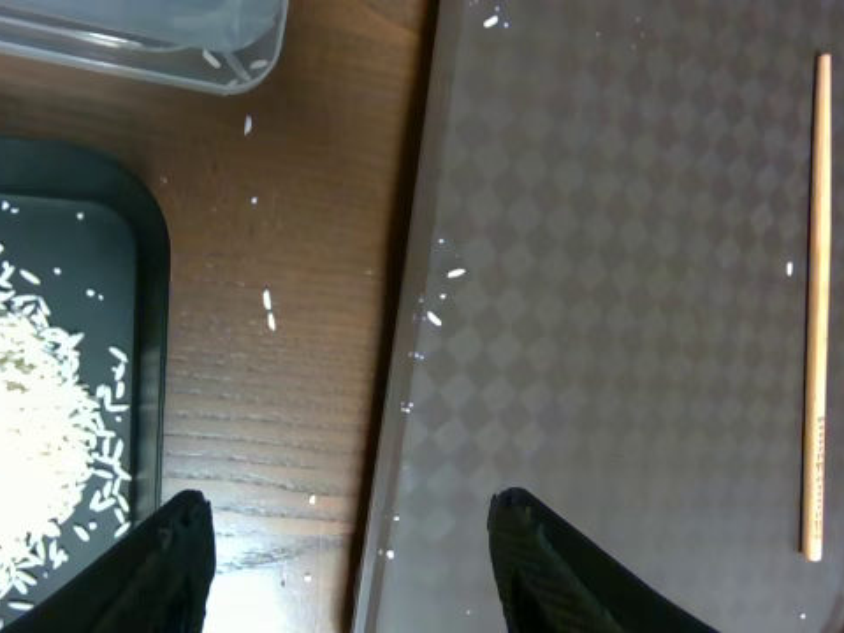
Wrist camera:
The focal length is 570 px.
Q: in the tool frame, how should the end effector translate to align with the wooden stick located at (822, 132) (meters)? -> Go 0.223 m right and 0.034 m up.
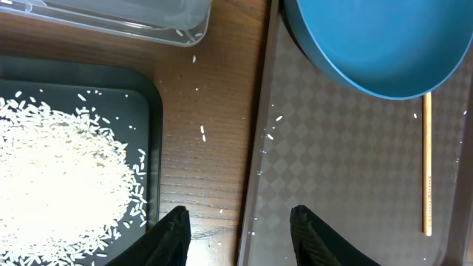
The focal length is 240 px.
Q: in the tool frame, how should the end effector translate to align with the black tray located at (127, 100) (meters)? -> Go 0.084 m left and 0.014 m up.
